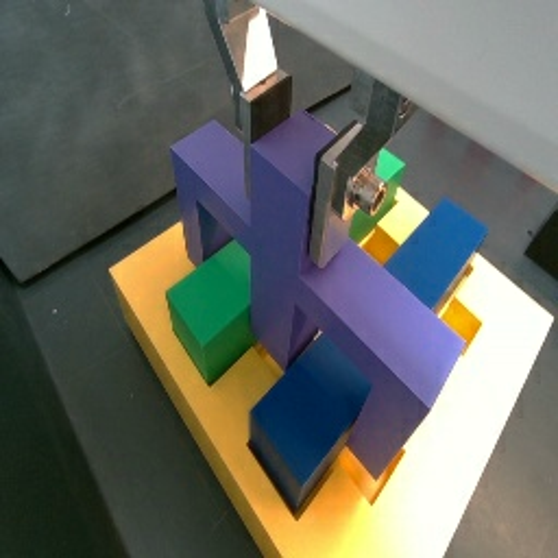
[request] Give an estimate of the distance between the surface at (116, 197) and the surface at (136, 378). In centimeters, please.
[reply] 13.6 cm
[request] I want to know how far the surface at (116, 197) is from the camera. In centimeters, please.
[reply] 31.6 cm
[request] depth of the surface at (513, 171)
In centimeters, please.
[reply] 43.1 cm
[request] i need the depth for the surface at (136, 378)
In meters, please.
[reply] 0.254 m
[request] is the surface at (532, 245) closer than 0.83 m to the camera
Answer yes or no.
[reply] yes
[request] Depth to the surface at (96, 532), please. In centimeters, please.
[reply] 18.2 cm
